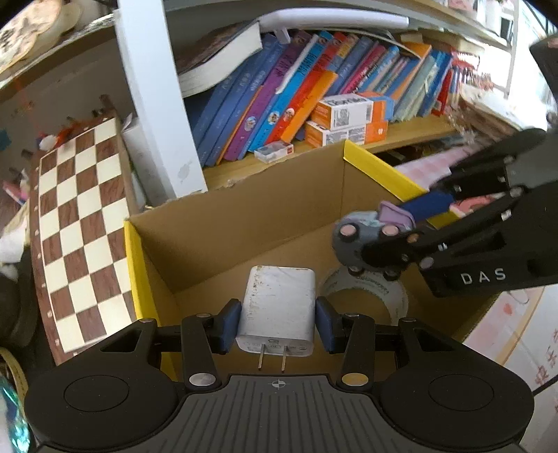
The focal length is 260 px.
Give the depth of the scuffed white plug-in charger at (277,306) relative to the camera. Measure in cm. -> 13.9
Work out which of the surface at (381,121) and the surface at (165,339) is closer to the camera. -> surface at (165,339)
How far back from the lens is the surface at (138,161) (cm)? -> 30.8
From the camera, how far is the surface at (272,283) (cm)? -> 15.0
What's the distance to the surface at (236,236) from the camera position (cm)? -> 27.0
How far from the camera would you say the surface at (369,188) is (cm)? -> 25.9
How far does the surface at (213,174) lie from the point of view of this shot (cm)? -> 36.9
